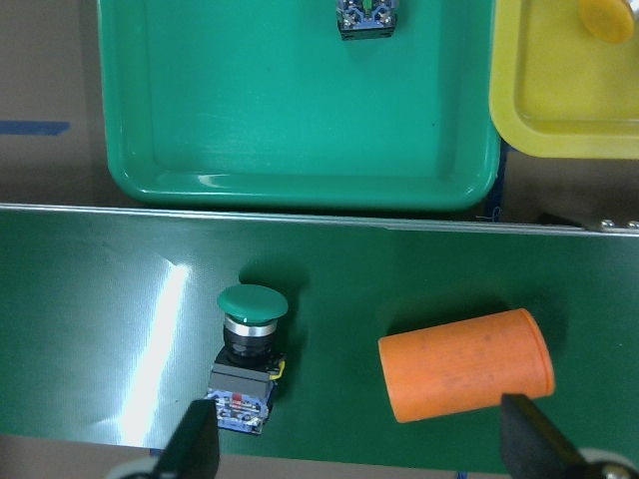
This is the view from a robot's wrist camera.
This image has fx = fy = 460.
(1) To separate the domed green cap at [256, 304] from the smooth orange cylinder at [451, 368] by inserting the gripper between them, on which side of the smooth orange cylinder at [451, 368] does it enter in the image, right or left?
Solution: Left
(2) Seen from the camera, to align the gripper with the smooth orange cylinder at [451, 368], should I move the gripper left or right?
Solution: Right
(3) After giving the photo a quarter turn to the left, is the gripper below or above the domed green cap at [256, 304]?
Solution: Above
